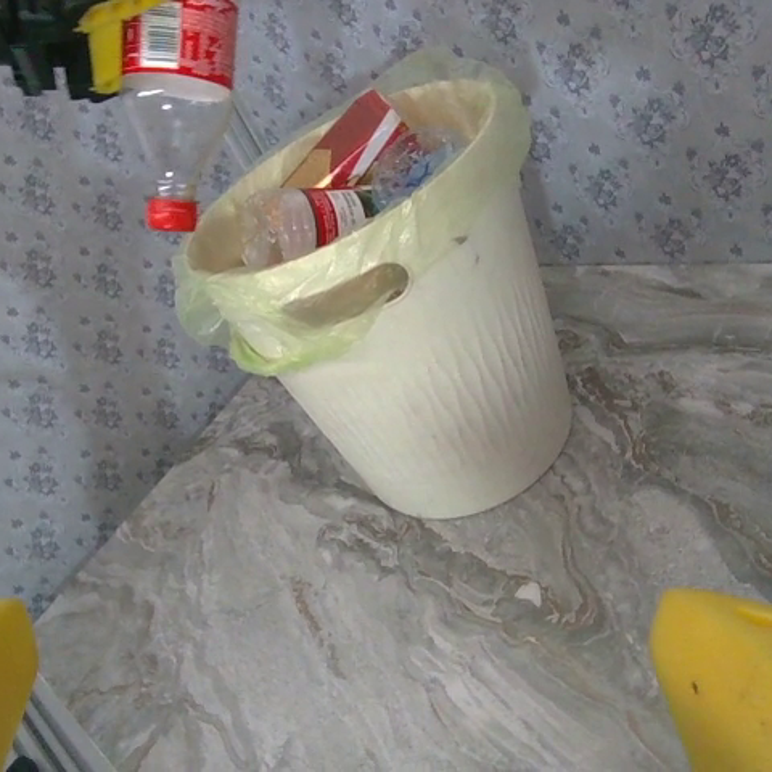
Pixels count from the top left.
Prompt: Check the wrist cam and decide if the hand goes up or down to aim at the bottle at pixel (179, 47).
Response: up

Prompt: Operator check: the bin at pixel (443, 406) left or right of TCP?
Response: right

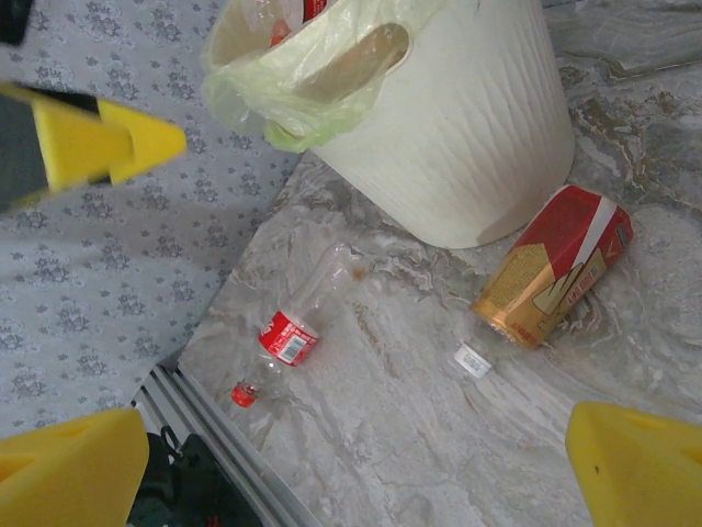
Prompt: Operator check: the bottle at pixel (293, 329) left or right of TCP?
Response: left

